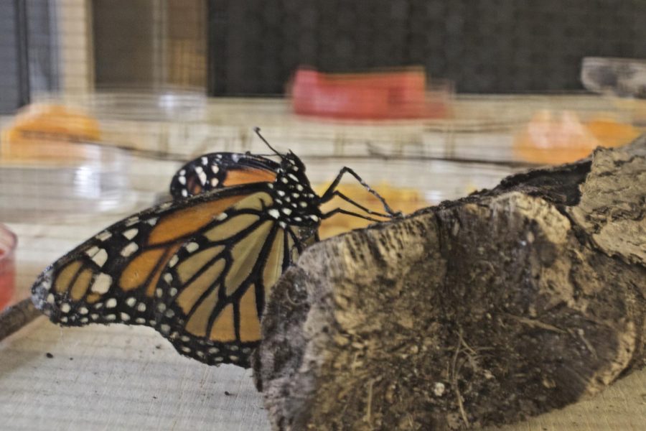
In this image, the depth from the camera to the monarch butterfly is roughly 17.1 centimetres.
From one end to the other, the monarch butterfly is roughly 6.0 centimetres.
